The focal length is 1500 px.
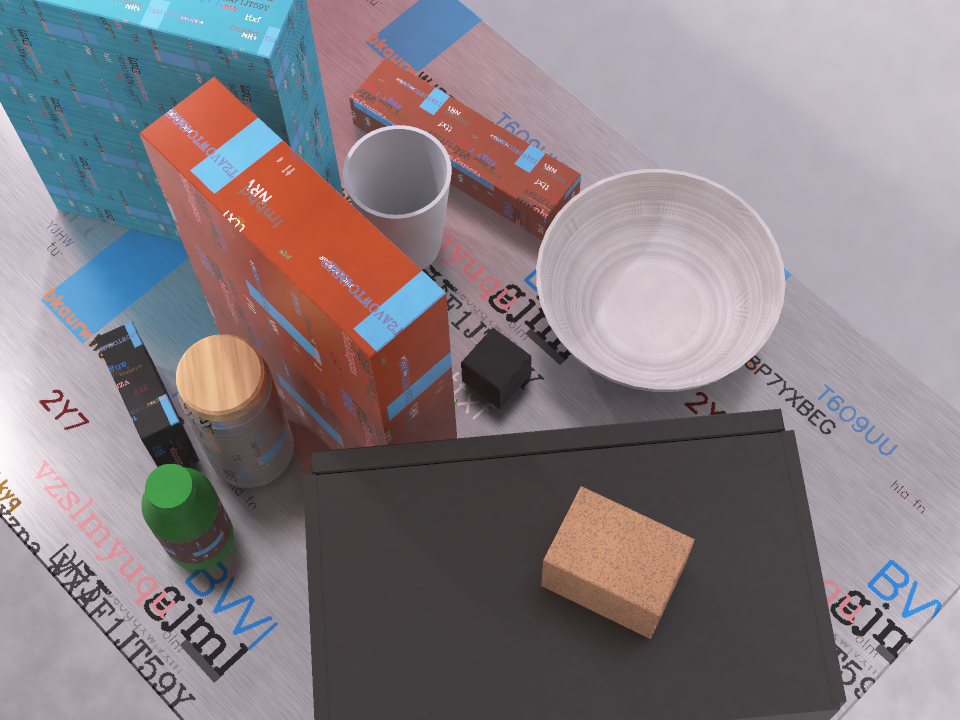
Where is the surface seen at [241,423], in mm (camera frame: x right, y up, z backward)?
(-152, -40, -957)

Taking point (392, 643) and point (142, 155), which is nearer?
point (392, 643)

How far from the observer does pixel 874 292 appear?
163.0 cm

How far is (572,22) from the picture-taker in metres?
1.728

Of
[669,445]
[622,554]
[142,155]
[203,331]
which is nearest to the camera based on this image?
[622,554]

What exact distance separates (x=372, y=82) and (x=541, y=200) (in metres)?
0.167

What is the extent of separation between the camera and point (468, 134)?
113.8 centimetres

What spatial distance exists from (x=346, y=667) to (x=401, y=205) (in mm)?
432

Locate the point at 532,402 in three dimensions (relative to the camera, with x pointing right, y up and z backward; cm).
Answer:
(3.8, -3.1, -108.7)

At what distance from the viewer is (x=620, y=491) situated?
0.855 metres

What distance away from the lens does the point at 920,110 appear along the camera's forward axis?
135.7 centimetres

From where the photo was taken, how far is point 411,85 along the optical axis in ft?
3.796

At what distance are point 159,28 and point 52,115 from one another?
6.83 inches

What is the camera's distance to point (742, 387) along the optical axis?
3.576 ft

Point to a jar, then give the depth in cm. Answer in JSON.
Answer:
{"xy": [235, 410], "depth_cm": 94.1}

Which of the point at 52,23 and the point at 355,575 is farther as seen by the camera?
the point at 52,23

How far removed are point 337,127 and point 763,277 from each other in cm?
35.6

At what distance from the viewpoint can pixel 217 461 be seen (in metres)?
1.019
